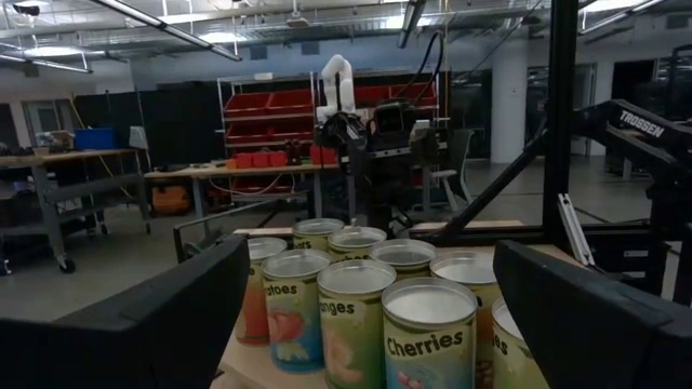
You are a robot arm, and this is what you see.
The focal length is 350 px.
How much more forward travel do the fingers need to be level with the silver-topped can at (409, 254)?
=> Estimated 19.8 cm.
Check whether the end effector's approach axis comes within 5 cm of the silver-topped can at (409, 254). (Y/N)
=> N
